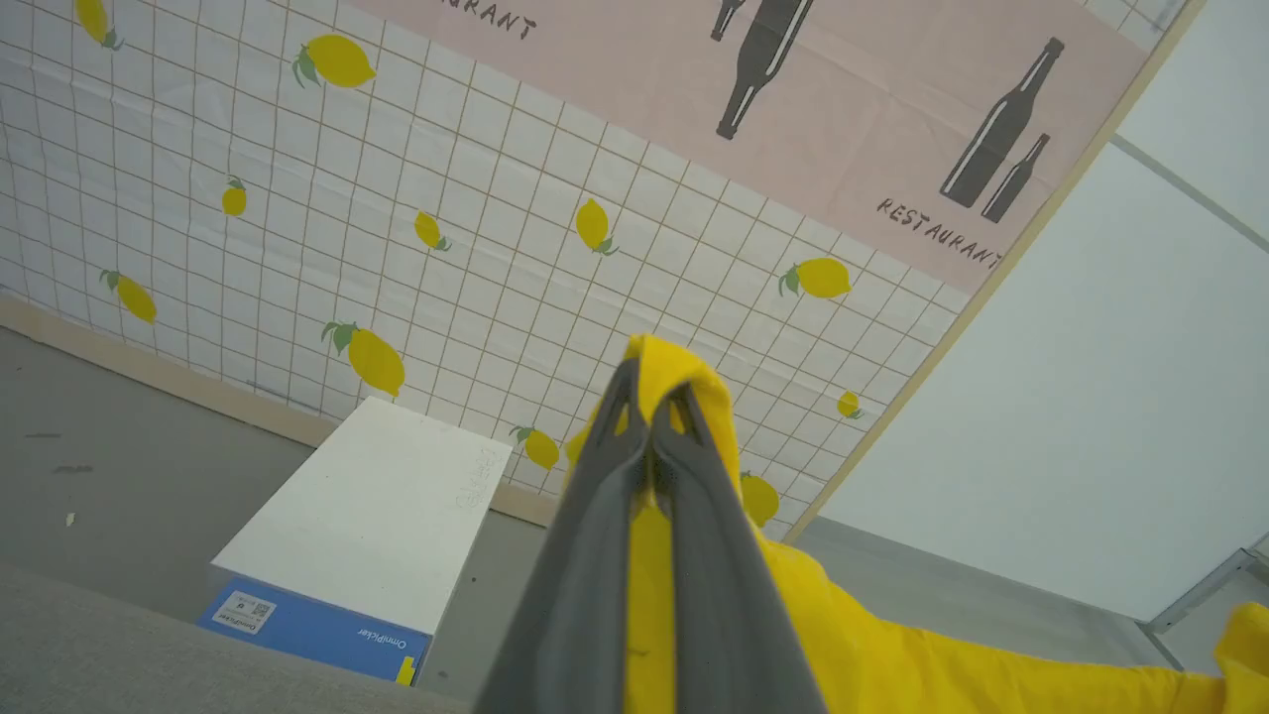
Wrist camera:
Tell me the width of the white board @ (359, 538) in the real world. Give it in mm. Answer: 220 mm
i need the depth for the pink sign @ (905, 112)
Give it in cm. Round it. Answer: 51 cm
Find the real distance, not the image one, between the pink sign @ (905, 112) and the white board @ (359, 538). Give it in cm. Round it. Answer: 74 cm
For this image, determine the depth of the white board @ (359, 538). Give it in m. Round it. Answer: 0.51 m
